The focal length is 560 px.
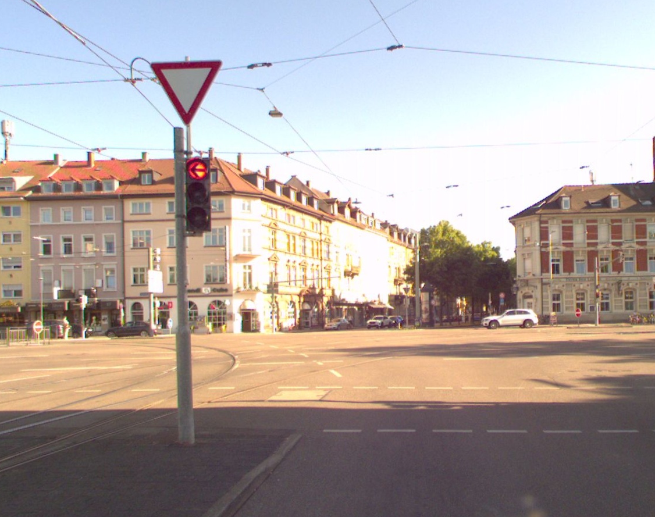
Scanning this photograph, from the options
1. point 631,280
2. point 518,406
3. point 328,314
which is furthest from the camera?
point 328,314

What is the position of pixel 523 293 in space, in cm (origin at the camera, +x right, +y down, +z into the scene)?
(2078, 363, 5668)

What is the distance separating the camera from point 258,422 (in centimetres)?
746

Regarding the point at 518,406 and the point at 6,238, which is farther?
the point at 6,238

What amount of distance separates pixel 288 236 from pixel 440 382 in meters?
57.5

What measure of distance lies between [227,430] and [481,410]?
359cm

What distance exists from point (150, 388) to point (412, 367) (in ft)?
19.9

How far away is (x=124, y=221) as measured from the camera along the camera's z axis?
6232 cm

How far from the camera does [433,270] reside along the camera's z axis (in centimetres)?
6698

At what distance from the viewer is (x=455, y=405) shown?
848 centimetres

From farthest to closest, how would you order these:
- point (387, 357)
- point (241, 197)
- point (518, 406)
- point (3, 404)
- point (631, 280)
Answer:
1. point (241, 197)
2. point (631, 280)
3. point (387, 357)
4. point (3, 404)
5. point (518, 406)

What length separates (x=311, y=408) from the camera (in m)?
8.30

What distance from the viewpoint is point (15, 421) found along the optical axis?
27.1 ft

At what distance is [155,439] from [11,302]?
211 feet

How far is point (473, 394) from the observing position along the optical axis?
9537 mm

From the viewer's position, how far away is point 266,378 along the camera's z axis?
1244 centimetres

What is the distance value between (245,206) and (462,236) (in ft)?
86.0

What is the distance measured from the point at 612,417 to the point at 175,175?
6365 mm

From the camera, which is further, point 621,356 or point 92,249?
point 92,249

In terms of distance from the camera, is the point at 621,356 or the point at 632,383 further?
the point at 621,356

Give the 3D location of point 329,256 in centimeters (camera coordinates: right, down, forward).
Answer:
(78, -14, 7704)

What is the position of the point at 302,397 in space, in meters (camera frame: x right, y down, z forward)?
(-0.35, 2.27, 9.30)

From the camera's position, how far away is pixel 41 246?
63713 millimetres
